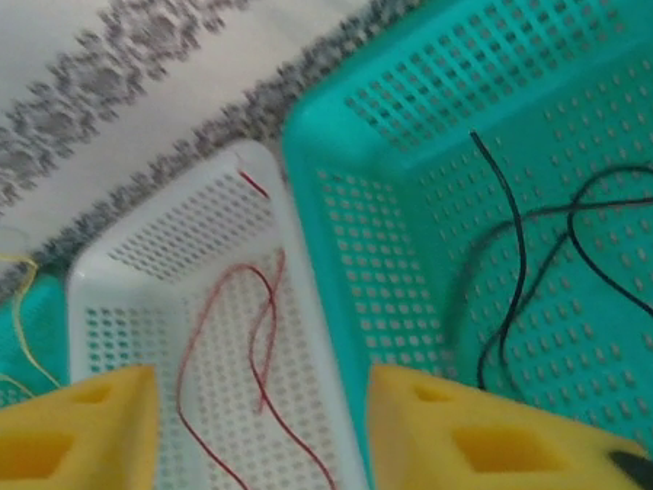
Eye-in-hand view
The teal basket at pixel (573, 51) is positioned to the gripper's right.
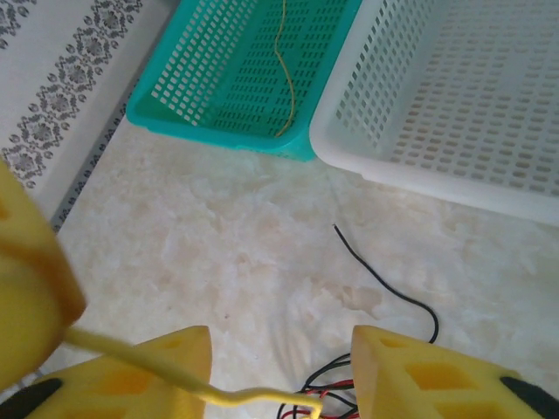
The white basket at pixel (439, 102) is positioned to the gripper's right.
